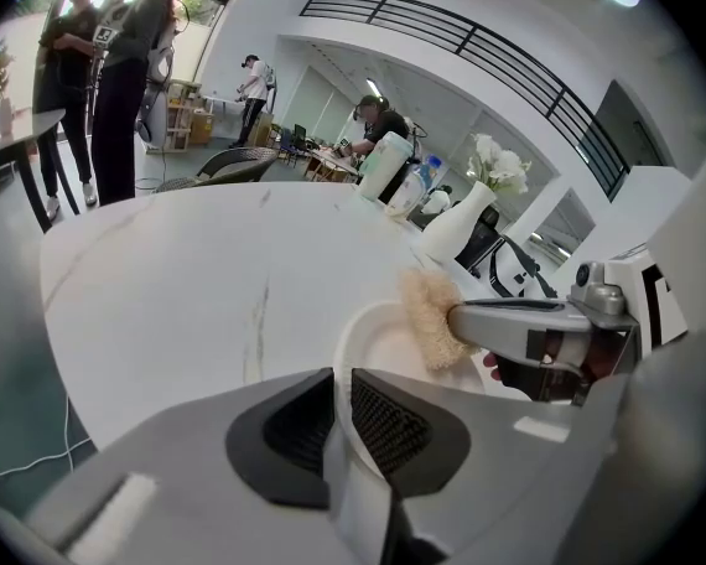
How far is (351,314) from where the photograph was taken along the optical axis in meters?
0.164

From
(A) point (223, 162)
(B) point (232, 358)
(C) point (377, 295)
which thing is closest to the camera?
(B) point (232, 358)

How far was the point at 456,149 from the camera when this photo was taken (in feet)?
12.323

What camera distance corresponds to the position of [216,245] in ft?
0.429

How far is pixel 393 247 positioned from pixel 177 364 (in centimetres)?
33.6

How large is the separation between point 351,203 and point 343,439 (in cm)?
40.7

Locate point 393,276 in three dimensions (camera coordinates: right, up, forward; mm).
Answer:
(56, 8, 259)

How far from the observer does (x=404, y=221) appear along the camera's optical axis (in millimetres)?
509

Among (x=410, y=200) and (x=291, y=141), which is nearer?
(x=410, y=200)

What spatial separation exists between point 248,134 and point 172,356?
425.0 centimetres

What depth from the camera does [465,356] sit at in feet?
0.455

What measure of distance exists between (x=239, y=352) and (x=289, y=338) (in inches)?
1.30

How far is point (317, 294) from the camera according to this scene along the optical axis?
0.159 m

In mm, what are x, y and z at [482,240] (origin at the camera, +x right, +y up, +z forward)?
(1388, 436, 1776)

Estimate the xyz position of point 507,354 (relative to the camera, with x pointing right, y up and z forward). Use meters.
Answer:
(0.103, -0.048, 0.102)

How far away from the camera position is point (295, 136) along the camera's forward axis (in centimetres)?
381.1

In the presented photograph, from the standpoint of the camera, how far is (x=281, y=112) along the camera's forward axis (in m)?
3.334

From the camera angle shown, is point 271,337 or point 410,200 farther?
point 410,200

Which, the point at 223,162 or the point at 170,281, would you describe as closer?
the point at 170,281

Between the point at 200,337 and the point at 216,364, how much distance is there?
0.019 metres

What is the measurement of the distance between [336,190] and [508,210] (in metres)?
5.501

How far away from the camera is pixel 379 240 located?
325 mm

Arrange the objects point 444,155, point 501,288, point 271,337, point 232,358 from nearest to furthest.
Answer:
point 232,358, point 271,337, point 501,288, point 444,155
